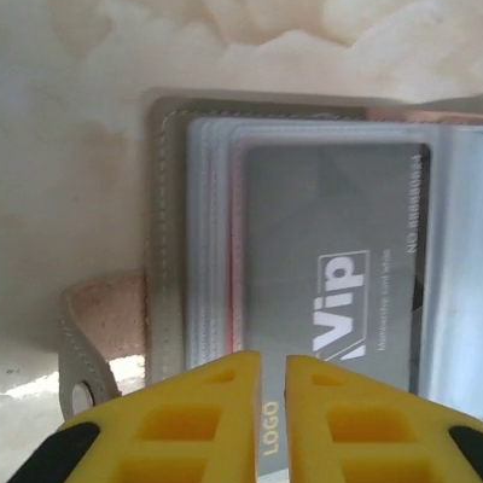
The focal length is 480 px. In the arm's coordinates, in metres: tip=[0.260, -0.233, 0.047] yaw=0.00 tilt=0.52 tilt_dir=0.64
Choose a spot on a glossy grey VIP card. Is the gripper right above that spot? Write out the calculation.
Glossy grey VIP card: at (333, 234)
Spot straight below the gripper: (229, 326)
Offset right in the image ~ 0.029 m
Offset up in the image ~ 0.021 m
Image right, in the arm's axes = (cos(yaw), sin(yaw)) = (cos(0.00), sin(0.00)) = (1.000, 0.000)
Image up, in the arm's axes = (-sin(yaw), cos(yaw)) = (0.000, 1.000)
Move = offset right * image right + offset up * image up = 0.029 * (1.000, 0.000) + 0.021 * (0.000, 1.000) = (0.029, 0.021) m
Goal = tip + move = (0.260, -0.233) + (0.029, 0.021) = (0.289, -0.212) m
Length of the move = sqrt(0.029**2 + 0.021**2) = 0.036 m
Lined up (within 0.02 m)? 0.036 >= 0.02, so no
